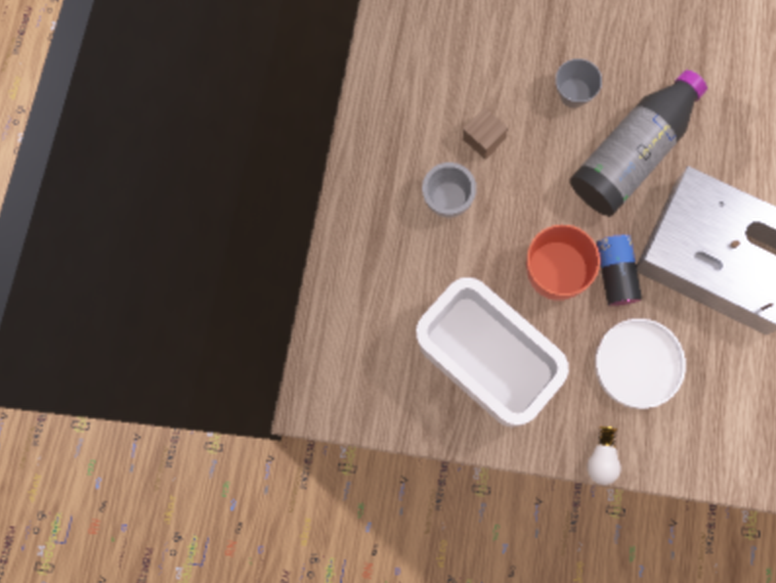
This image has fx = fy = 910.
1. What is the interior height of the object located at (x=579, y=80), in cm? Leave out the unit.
3
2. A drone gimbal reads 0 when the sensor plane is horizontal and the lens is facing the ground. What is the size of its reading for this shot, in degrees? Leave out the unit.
11
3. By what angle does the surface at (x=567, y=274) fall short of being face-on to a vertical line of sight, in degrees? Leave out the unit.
0
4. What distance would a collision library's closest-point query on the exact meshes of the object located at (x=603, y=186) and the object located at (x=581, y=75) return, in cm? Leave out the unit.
3
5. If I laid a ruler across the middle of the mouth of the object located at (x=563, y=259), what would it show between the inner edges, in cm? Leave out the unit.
6
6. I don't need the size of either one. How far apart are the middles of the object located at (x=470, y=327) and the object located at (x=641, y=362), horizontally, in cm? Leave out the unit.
14
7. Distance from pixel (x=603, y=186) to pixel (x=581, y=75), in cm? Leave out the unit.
13
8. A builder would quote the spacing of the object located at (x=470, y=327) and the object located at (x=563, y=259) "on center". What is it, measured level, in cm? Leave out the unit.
11
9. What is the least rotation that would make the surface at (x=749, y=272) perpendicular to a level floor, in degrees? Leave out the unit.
90
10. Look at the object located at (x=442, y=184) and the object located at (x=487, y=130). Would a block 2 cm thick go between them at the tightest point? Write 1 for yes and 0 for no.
1
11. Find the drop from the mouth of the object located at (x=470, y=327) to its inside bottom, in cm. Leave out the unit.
6
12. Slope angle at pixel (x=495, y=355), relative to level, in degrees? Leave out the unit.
0
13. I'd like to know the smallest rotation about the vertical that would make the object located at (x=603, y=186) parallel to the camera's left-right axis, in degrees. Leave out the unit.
47
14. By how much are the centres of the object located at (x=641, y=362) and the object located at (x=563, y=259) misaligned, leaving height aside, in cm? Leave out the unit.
12
